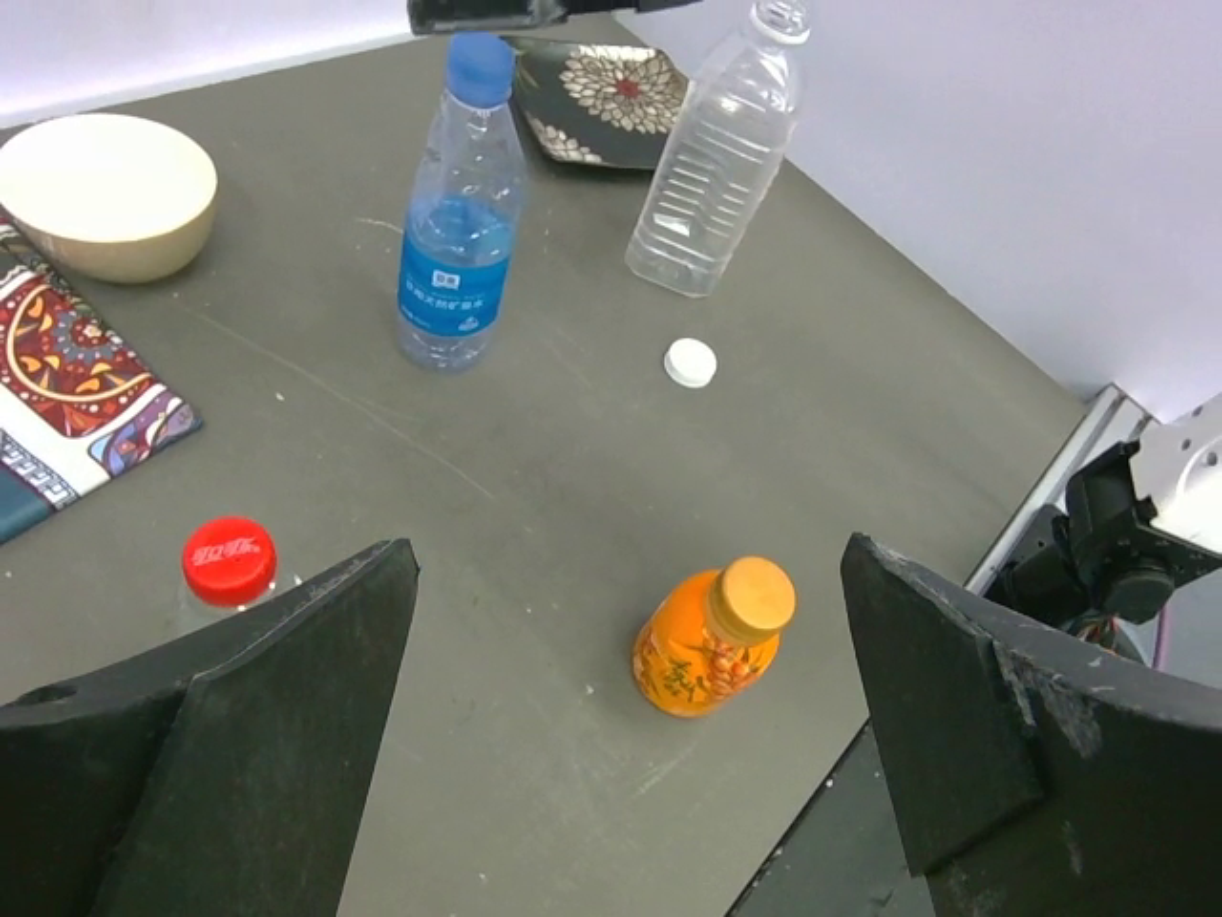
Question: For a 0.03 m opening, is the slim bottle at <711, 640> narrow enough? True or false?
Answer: false

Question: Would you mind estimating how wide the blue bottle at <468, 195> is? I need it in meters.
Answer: Roughly 0.061 m.

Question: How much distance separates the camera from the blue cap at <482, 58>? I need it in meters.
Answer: Roughly 0.353 m.

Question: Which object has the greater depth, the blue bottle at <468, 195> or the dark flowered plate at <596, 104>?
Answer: The dark flowered plate is the farther one.

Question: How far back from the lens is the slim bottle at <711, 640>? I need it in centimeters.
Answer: Its depth is about 37.2 cm.

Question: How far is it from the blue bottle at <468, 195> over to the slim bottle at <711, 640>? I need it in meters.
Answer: Looks like 0.267 m.

